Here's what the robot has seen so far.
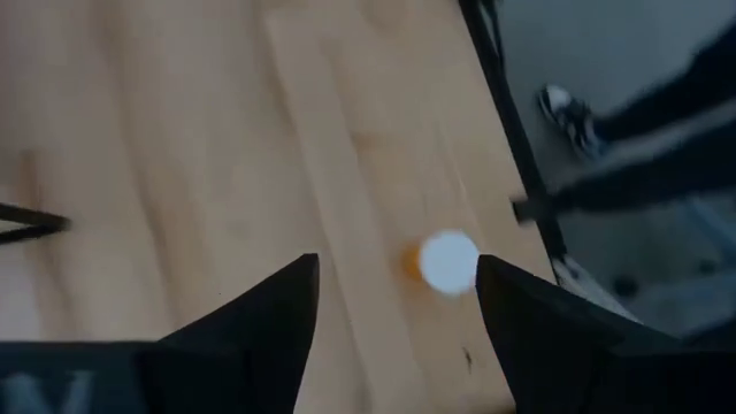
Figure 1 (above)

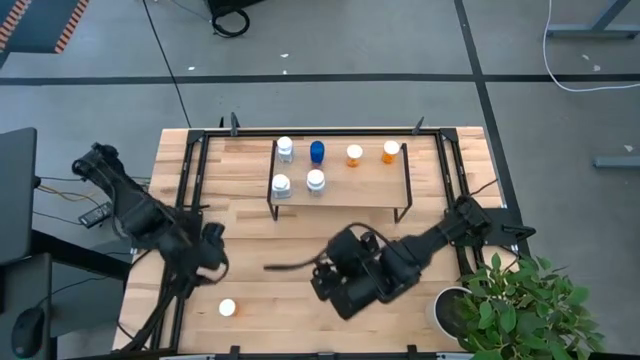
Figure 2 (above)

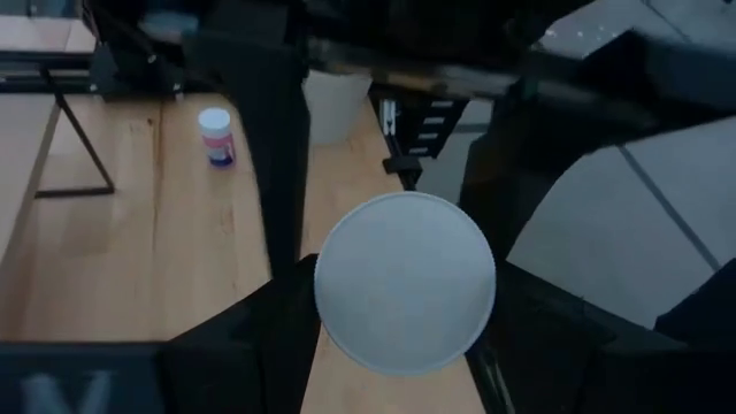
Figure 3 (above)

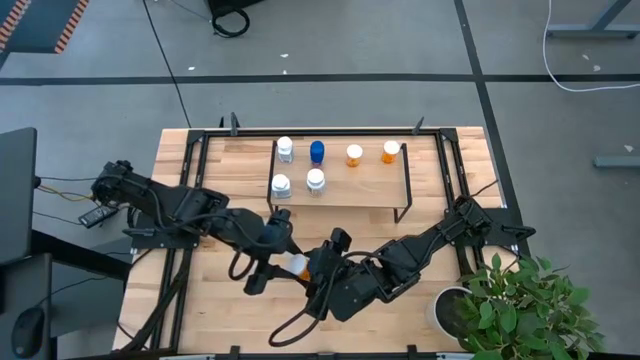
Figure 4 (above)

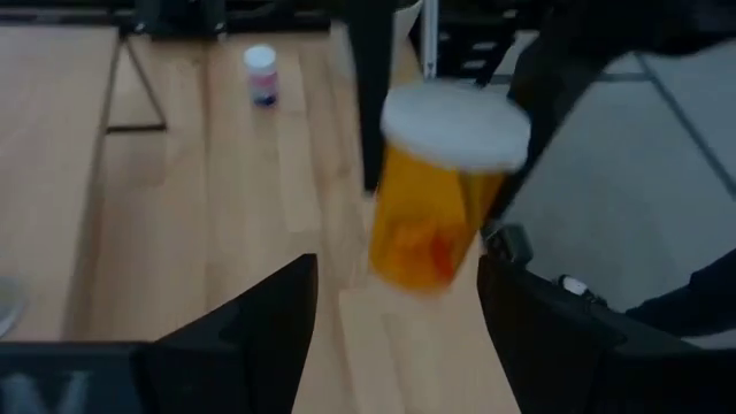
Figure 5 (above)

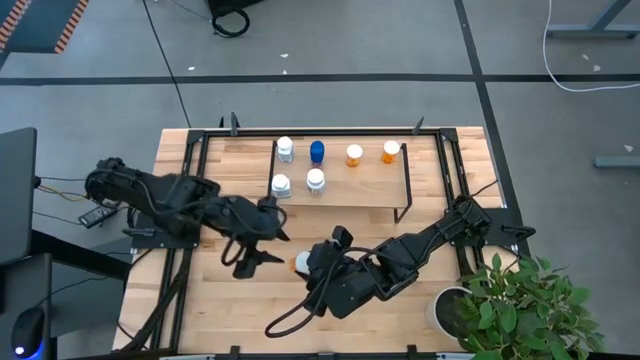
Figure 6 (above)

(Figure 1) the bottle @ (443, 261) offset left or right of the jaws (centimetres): right 4.3
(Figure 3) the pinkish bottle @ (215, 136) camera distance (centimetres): 47.0
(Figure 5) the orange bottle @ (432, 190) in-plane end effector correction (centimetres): right 0.8, up 2.3
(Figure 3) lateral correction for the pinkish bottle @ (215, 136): left
